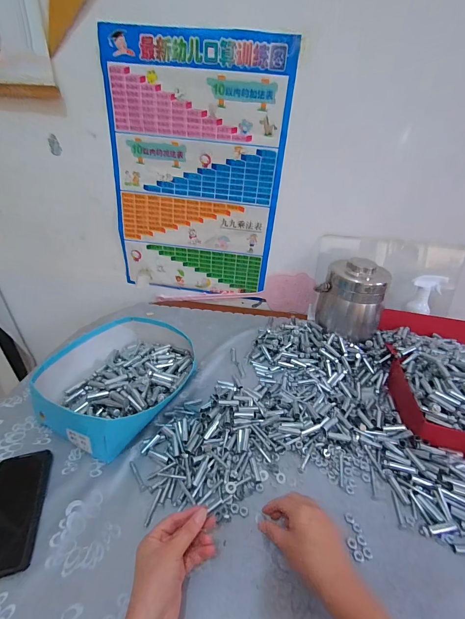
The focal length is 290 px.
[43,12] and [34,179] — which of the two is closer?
[43,12]

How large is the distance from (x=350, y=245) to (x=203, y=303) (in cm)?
50.2

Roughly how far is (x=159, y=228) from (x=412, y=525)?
876mm

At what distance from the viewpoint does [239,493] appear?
0.455 m

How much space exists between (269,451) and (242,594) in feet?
0.639

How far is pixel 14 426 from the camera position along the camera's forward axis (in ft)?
1.766

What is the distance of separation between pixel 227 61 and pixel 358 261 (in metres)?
0.551

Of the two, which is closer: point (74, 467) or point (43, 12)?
point (74, 467)

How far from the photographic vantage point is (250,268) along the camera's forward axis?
904 mm

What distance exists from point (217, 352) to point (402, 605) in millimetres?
529

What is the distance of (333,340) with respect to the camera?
2.404 ft

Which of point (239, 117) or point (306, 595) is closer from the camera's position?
point (306, 595)

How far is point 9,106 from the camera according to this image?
763 mm

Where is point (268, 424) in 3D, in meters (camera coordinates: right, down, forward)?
(0.067, 0.217, 0.543)

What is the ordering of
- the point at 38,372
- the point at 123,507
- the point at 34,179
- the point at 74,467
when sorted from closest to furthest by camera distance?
the point at 123,507 → the point at 74,467 → the point at 38,372 → the point at 34,179

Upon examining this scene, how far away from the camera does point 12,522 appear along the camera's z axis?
40.8cm

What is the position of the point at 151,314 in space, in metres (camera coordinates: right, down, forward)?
(-0.253, 0.016, 0.898)

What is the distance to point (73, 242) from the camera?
3.276 ft

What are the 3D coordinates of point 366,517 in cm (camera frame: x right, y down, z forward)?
(20.3, 31.6, 43.6)

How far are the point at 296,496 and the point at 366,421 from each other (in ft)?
0.721

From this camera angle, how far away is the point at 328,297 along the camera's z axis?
736mm

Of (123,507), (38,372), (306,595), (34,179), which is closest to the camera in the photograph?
(306,595)

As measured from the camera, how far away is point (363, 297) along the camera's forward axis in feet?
2.346
